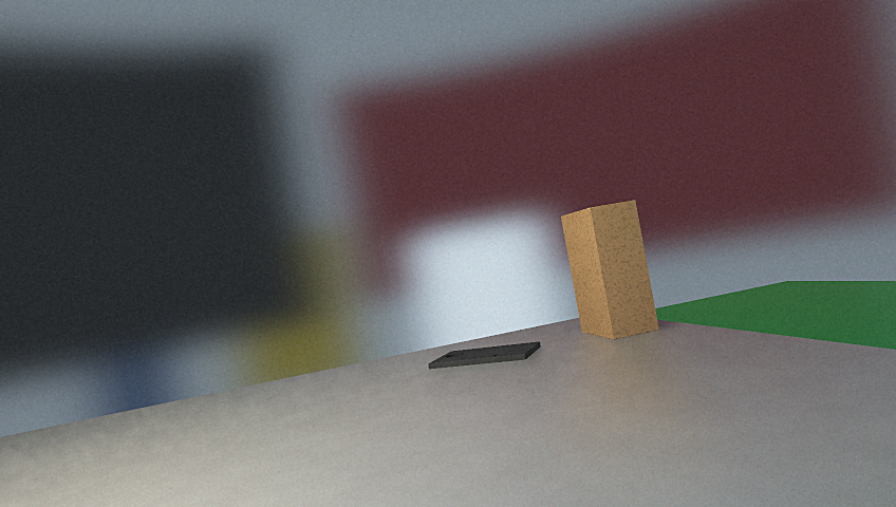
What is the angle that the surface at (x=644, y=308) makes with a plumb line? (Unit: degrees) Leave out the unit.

0

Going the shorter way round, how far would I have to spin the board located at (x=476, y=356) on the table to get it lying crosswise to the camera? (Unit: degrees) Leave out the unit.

23

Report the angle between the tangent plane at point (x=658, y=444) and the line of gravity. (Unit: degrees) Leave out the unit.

90

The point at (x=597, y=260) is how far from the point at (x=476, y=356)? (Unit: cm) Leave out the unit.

27.4

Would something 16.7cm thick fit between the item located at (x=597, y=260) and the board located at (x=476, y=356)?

no

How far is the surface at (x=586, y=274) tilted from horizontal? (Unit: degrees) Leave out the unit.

90

